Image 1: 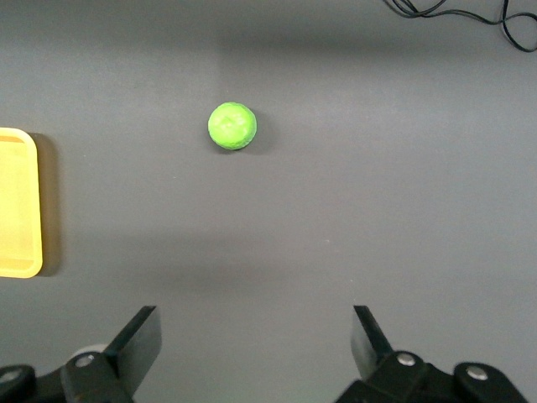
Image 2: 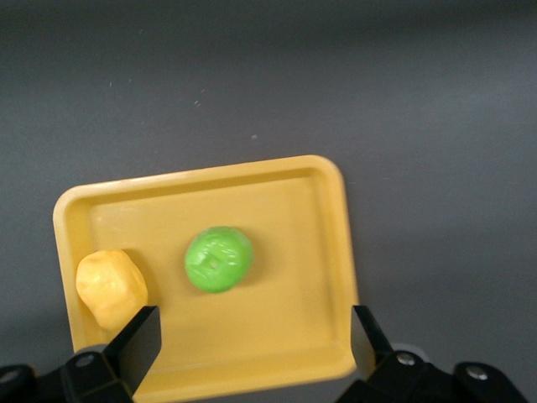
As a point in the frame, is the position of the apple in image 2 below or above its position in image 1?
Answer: below
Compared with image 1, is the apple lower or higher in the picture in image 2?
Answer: lower
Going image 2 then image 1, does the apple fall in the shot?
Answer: no
